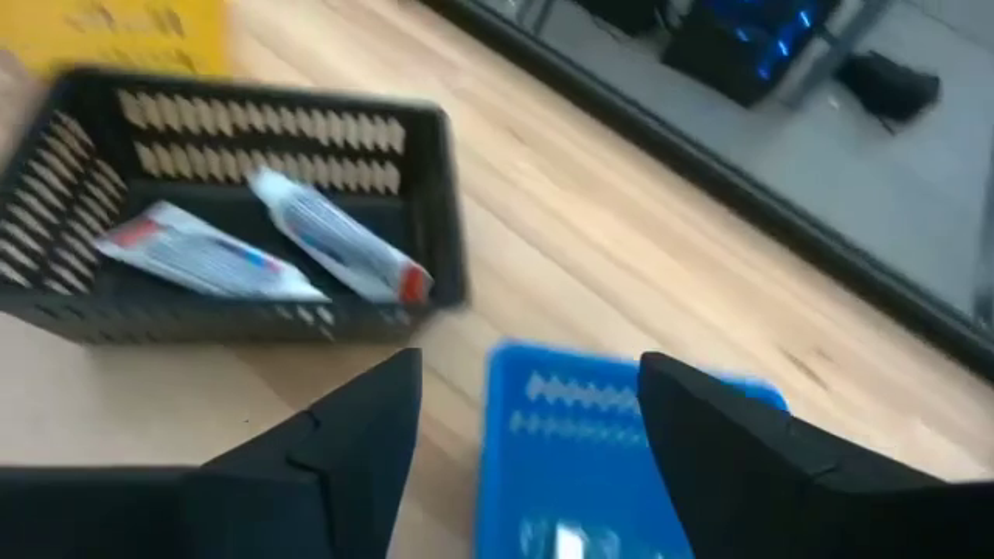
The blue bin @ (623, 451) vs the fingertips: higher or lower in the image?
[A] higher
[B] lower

[B]

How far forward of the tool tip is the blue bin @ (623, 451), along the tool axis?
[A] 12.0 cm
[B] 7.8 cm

[B]

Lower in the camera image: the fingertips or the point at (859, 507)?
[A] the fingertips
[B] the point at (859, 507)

[B]

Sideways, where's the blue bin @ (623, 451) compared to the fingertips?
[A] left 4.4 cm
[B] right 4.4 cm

[B]

